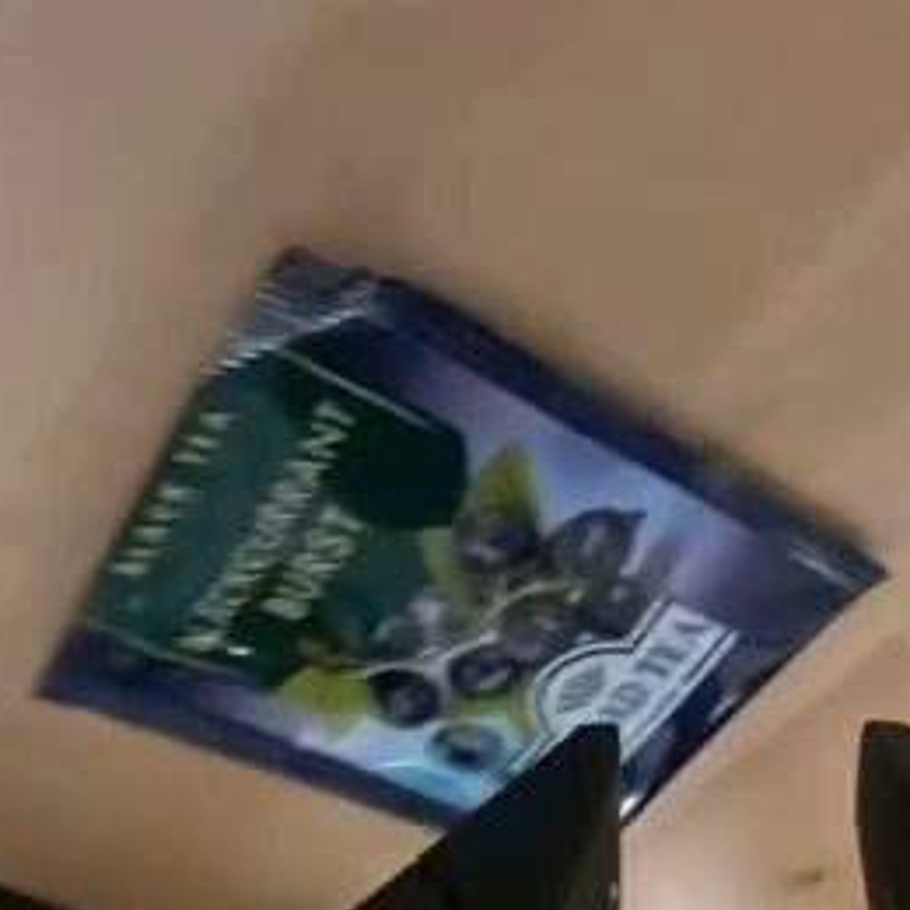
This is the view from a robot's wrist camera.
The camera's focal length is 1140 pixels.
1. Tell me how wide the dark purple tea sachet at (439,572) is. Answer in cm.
7.5 centimetres
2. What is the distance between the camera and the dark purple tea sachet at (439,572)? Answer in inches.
5.0 inches
